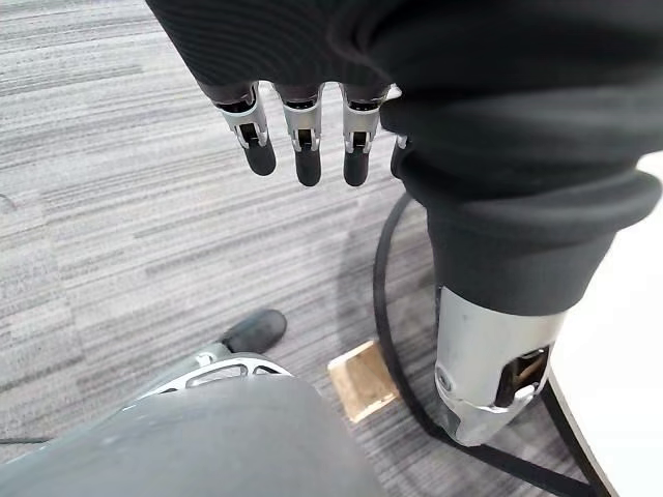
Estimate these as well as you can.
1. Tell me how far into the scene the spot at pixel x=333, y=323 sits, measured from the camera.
About 0.585 m from the camera.
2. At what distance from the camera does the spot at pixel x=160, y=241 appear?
0.546 m.
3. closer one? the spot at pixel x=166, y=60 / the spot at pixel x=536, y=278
Should be the spot at pixel x=536, y=278.
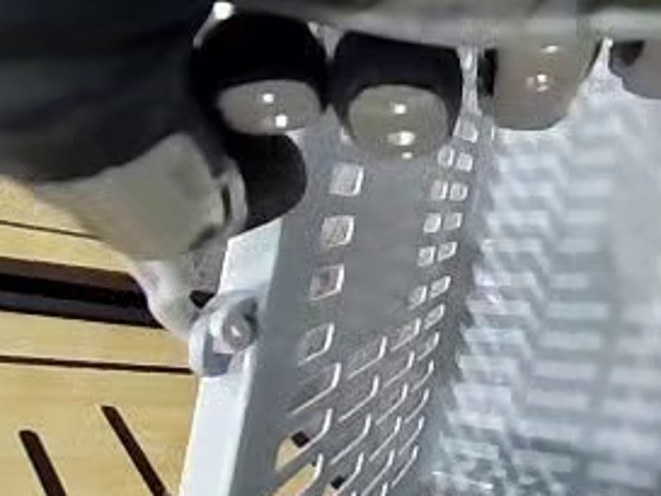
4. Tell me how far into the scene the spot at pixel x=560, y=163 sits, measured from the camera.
About 0.313 m from the camera.
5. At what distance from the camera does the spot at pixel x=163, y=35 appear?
0.067 m.
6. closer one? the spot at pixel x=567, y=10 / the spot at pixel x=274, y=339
Should be the spot at pixel x=567, y=10.
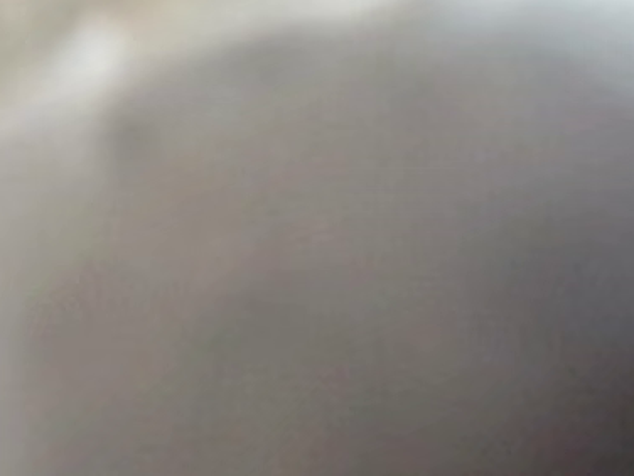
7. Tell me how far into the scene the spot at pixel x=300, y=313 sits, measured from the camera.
About 0.064 m from the camera.
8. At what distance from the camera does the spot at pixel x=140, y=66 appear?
0.083 m.
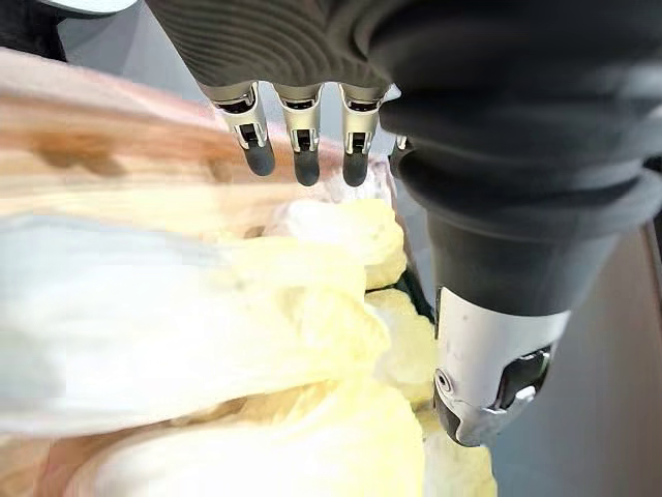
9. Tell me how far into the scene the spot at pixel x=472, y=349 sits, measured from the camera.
About 0.090 m from the camera.
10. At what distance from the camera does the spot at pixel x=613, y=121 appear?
0.049 m.
